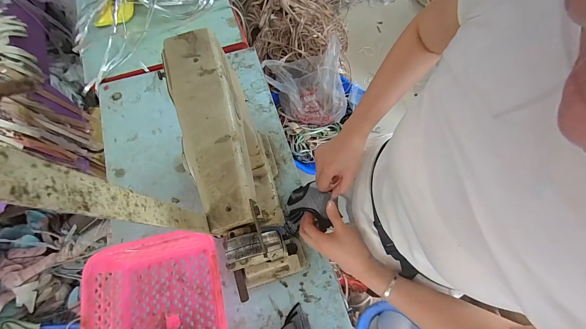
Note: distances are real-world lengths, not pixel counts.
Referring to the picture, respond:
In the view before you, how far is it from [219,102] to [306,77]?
3.746 feet

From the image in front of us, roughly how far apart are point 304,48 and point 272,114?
785 millimetres

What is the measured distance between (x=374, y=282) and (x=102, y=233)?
147.2cm

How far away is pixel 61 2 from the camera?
1378 millimetres

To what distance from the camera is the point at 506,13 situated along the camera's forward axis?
0.727 ft

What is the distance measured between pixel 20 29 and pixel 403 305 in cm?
155.5

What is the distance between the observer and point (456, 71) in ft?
0.813

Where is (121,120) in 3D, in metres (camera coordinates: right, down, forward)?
(-0.506, -0.129, 0.764)

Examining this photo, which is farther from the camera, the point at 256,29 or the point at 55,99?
the point at 256,29

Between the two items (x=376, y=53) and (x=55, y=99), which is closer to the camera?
(x=55, y=99)

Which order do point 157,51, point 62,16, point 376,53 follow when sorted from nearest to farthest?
point 157,51 → point 62,16 → point 376,53

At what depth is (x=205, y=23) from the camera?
87.6cm

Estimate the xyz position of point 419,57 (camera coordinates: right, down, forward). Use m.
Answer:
(0.214, -0.182, 0.437)

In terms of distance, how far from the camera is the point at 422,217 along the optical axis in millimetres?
280

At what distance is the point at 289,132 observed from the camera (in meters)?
1.446

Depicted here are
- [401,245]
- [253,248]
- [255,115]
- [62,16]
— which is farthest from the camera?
[62,16]

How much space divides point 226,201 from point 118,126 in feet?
2.201

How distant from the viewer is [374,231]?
0.437 meters

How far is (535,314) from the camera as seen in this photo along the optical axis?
20.9 cm

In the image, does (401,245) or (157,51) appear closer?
(401,245)

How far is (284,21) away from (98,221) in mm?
1434

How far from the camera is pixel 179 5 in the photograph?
91.1 cm

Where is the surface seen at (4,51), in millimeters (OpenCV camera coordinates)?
(-1058, -416, 946)
